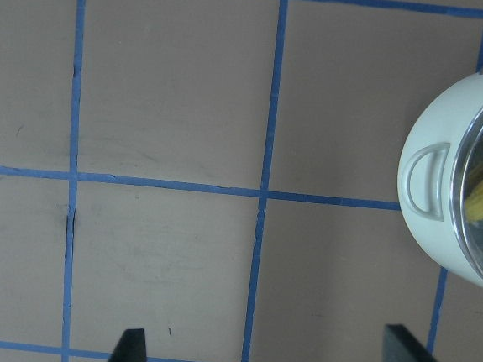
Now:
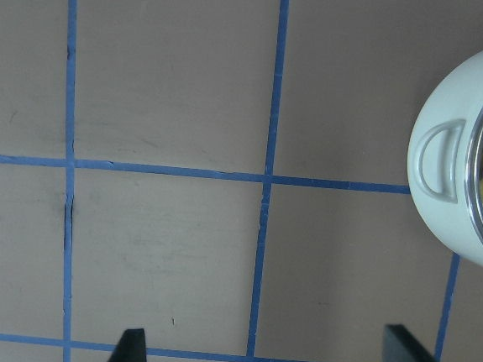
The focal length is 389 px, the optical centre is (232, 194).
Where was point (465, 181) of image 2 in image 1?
[450, 200]
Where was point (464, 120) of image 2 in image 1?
[448, 143]
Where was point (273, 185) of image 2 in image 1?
[268, 200]
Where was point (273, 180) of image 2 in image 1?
[268, 195]
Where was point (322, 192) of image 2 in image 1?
[316, 208]
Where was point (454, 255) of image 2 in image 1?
[441, 269]
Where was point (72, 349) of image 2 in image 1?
[70, 357]
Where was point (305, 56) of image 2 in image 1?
[300, 78]
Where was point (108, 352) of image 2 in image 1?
[106, 358]
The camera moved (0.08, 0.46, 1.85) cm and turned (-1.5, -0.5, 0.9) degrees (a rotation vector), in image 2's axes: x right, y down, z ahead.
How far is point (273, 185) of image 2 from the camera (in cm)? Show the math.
In image 1: (268, 200)
Lens distortion: small
With the camera's turn undone = (268, 200) rotated by (1.5, 0.5, -0.9) degrees = (271, 189)
Disparity in y = 189 − 185 = 4 px, too small to triangulate
Depth by eye ≈ 46.9 cm
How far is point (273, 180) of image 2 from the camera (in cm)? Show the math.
In image 1: (268, 195)
Lens distortion: small
With the camera's turn undone = (268, 195) rotated by (1.5, 0.5, -0.9) degrees = (271, 184)
Disparity in y = 184 − 180 = 4 px, too small to triangulate
Depth by eye ≈ 46.8 cm
